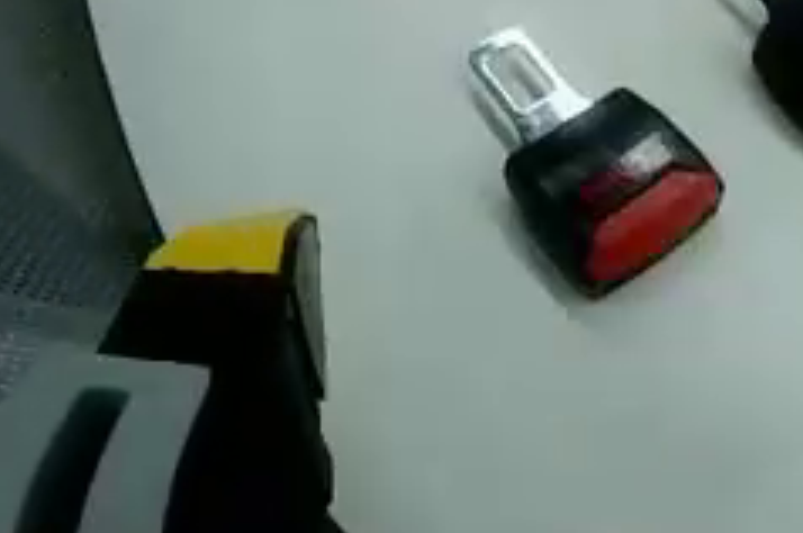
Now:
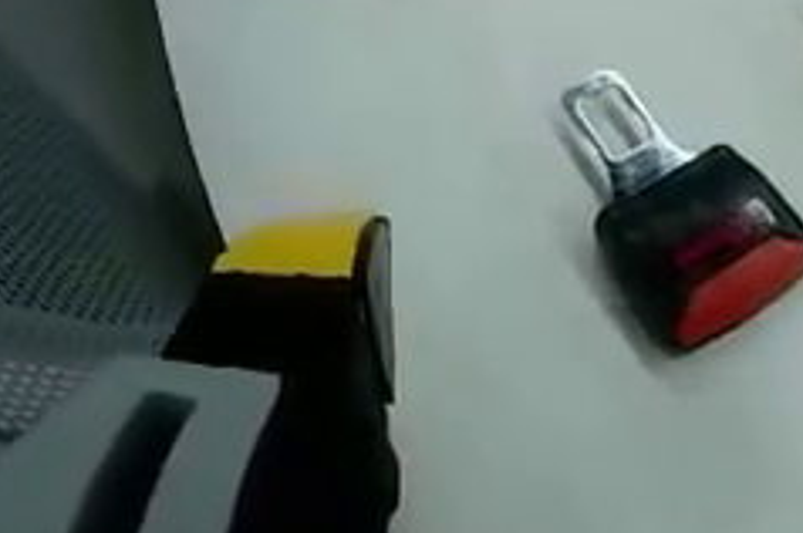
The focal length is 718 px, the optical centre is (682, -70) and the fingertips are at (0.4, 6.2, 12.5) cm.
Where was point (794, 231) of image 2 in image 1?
[699, 168]
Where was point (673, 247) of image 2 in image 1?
[580, 182]
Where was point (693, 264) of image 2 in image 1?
[600, 197]
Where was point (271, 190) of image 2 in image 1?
[196, 171]
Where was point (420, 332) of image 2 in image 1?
[343, 291]
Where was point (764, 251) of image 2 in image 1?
[671, 189]
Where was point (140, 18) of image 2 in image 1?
[71, 9]
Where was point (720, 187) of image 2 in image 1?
[624, 129]
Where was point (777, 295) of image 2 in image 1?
[688, 232]
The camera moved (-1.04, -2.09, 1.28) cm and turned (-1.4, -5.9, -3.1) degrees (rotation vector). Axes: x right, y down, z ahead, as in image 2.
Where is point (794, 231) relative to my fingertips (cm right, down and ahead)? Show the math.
Match in image 1: (699, 168)
Lens distortion: too large to triangulate
Estimated depth ≈ 18.5 cm
Right of the camera ≈ 3.1 cm
Down from the camera ≈ 8.3 cm
From the fingertips = (right, down, depth) - fingertips = (3.1, 8.3, 18.5) - (0.4, 6.2, 12.5) = (2.7, 2.1, 6.0) cm
Is that point where the fingertips would close? no
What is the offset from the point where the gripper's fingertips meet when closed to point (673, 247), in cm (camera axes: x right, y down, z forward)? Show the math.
Match in image 1: (580, 182)
Lens distortion: too large to triangulate
Estimated depth ≈ 17.9 cm
Right of the camera ≈ -0.2 cm
Down from the camera ≈ 8.5 cm
From the fingertips = (right, down, depth) - fingertips = (-0.2, 8.5, 17.9) - (0.4, 6.2, 12.5) = (-0.6, 2.3, 5.4) cm
Is that point where the fingertips would close? no
